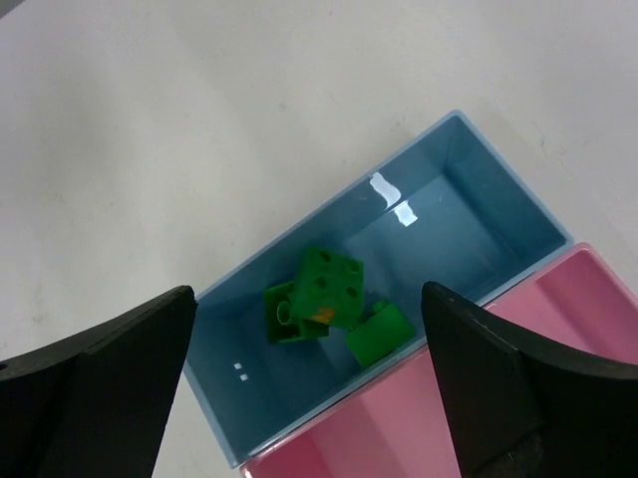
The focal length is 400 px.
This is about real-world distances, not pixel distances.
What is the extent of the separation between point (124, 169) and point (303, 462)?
0.785 ft

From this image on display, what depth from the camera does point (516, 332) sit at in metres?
0.09

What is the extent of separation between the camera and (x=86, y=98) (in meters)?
0.32

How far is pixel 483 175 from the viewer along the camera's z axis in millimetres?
186

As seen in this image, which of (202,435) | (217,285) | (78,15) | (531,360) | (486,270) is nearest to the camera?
(531,360)

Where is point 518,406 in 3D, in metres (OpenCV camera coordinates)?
(0.039, 0.032, 0.076)

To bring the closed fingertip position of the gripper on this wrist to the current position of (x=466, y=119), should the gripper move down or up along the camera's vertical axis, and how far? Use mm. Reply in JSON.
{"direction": "up", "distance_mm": 71}

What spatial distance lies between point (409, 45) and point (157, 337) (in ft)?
0.78

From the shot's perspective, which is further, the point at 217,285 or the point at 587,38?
the point at 587,38

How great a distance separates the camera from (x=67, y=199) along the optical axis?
0.30 metres

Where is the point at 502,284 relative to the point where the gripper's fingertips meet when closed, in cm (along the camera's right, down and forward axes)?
(7.8, -0.2, 0.9)

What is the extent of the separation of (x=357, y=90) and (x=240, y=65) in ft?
0.30

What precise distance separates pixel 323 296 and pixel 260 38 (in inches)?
8.07

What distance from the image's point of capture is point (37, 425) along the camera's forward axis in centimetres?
6.8

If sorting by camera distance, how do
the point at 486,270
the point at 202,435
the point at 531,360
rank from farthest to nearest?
the point at 202,435
the point at 486,270
the point at 531,360

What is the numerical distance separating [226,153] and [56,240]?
15.3 centimetres

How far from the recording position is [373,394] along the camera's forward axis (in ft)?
0.73

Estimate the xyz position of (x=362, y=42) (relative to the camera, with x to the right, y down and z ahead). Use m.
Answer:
(0.028, -0.136, 0.267)

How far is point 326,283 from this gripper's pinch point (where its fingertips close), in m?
0.05

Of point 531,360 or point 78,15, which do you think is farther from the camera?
point 78,15

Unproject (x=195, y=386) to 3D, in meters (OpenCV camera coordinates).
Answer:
(-0.056, 0.064, 0.174)

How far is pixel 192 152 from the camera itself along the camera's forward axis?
28.4 cm

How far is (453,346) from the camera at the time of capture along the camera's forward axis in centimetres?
11.4

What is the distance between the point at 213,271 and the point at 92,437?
0.603 ft

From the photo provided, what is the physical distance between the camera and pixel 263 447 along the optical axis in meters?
0.17

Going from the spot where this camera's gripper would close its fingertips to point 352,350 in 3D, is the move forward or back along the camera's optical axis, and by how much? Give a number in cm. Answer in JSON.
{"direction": "forward", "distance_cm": 5.1}

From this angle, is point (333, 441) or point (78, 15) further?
point (78, 15)
